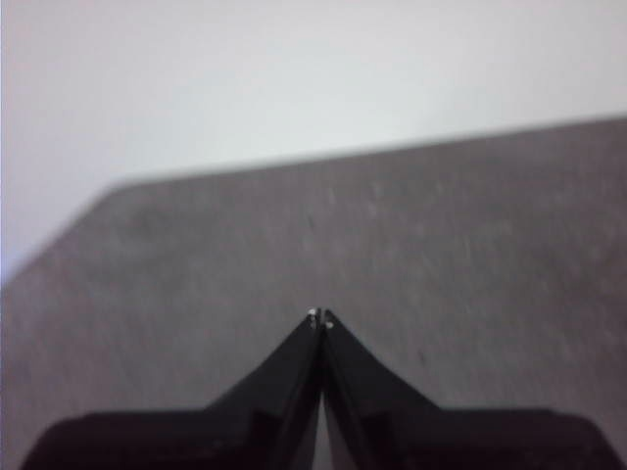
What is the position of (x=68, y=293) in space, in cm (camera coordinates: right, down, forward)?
(-25.0, 5.7, 44.3)

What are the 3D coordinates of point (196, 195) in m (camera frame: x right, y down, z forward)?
(-0.181, -0.059, 0.649)

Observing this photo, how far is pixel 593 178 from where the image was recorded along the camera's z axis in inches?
21.21

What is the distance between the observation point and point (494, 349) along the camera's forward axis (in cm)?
31.0

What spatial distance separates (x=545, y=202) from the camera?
501 millimetres

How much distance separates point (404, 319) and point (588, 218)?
0.25 m

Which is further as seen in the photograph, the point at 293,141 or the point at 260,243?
the point at 293,141

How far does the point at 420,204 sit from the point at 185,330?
306 millimetres

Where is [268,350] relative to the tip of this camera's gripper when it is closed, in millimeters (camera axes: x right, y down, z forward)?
(-39, 59, 202)

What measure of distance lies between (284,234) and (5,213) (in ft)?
2.00

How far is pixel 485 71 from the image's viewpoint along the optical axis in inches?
28.64

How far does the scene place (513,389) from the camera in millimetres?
278

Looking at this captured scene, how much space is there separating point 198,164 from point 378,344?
557 mm

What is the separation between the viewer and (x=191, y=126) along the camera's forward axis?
74.7 cm

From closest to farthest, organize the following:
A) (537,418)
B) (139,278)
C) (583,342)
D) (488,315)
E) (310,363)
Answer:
(537,418)
(310,363)
(583,342)
(488,315)
(139,278)

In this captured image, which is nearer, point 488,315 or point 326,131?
point 488,315

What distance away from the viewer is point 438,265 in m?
0.41

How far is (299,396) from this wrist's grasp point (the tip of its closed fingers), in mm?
42

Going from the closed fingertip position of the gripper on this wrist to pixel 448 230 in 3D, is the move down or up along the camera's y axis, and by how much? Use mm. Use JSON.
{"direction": "up", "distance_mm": 32}

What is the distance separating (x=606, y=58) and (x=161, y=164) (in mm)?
764

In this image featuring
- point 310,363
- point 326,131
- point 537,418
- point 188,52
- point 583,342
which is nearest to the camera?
point 537,418

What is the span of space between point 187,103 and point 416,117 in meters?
0.38

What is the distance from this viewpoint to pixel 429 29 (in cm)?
69.3

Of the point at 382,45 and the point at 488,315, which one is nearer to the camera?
the point at 488,315

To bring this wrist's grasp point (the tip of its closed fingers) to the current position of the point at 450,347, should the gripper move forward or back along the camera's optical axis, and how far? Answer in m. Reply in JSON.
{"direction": "forward", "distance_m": 0.184}

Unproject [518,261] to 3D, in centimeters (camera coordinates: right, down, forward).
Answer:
(17.8, 2.4, 40.2)

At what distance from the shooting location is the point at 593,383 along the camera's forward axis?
0.28 meters
